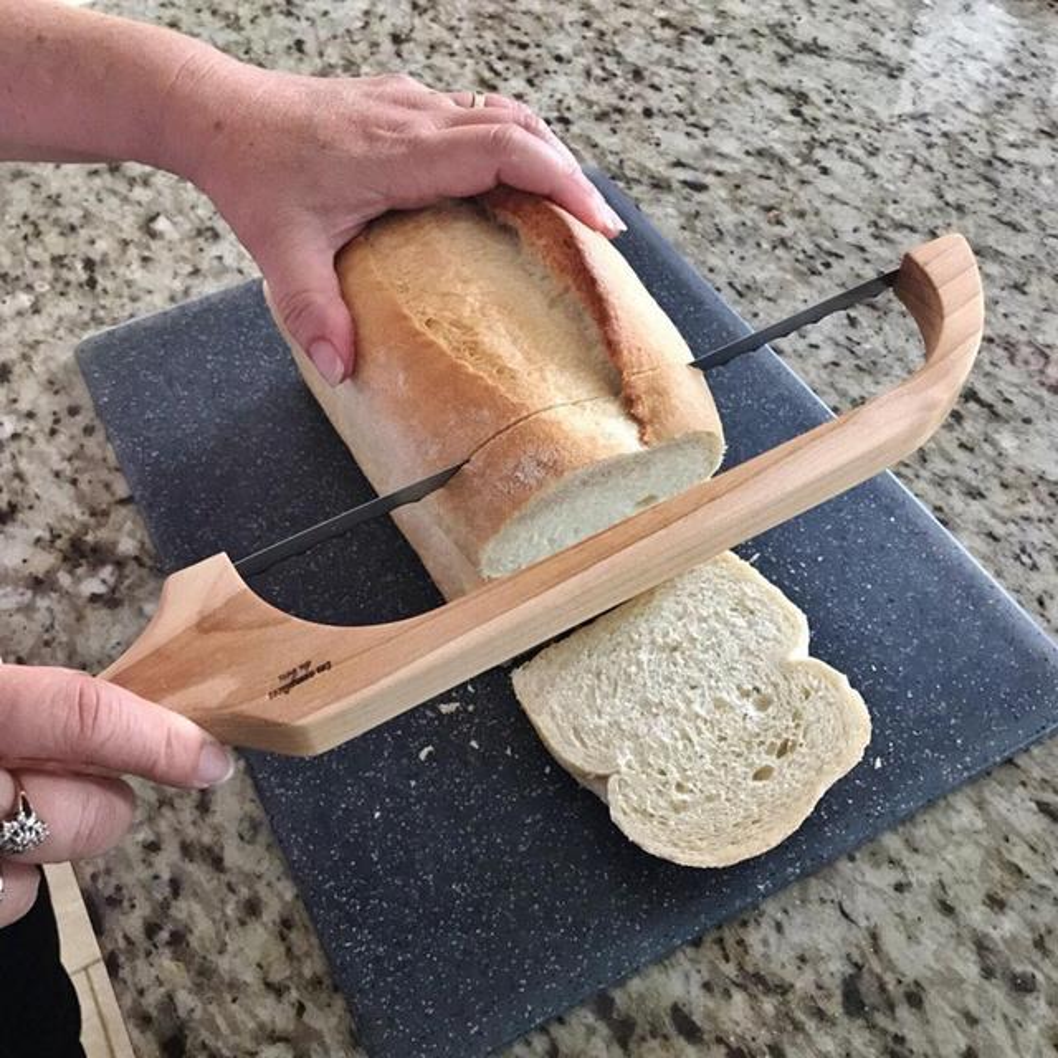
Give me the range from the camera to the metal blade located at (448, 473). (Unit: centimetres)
~59.0 centimeters
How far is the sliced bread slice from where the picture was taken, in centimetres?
~61.2 centimeters
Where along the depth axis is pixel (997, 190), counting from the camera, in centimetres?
~82.2 centimeters
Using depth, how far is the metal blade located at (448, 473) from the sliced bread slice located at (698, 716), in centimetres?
~12.1 centimeters
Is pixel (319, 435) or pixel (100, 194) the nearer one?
pixel (319, 435)
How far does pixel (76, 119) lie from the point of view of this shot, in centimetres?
~67.6 centimeters
